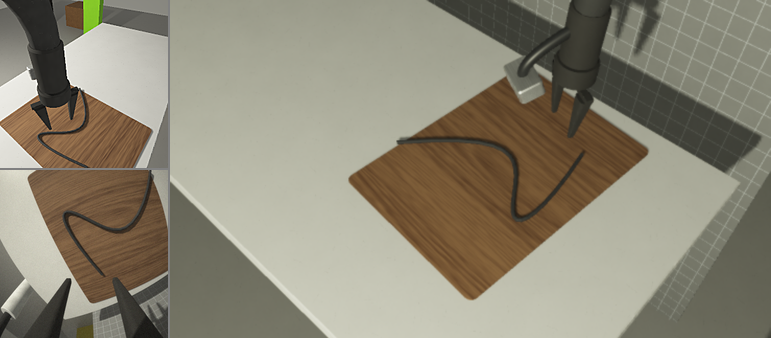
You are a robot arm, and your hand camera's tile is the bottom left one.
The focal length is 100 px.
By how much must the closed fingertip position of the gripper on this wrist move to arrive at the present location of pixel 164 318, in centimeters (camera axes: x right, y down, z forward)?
(36.2, 27.7, 19.1)

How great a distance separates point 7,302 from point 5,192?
0.445m

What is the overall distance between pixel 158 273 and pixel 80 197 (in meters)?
0.292

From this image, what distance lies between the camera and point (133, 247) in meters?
0.217

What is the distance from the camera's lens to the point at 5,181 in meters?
0.168

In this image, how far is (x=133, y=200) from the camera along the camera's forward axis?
0.181 metres

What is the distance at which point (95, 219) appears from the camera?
0.201m

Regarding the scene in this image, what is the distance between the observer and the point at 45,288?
10.63 inches

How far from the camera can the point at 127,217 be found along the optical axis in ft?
0.639

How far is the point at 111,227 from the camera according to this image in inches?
8.04

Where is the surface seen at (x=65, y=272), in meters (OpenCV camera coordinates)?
(-0.046, 0.047, 0.248)

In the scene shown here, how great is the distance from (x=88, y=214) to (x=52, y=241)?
98 mm

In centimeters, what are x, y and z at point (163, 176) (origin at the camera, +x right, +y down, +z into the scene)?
(20.3, -20.6, 14.8)

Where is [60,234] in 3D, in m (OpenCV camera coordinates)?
(-0.051, -0.043, 0.214)

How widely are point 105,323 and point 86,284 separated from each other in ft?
1.320

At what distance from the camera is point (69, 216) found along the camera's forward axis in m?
0.201

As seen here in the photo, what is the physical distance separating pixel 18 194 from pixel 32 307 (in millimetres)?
2000

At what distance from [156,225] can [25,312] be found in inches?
95.38

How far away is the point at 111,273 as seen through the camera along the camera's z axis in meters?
0.241
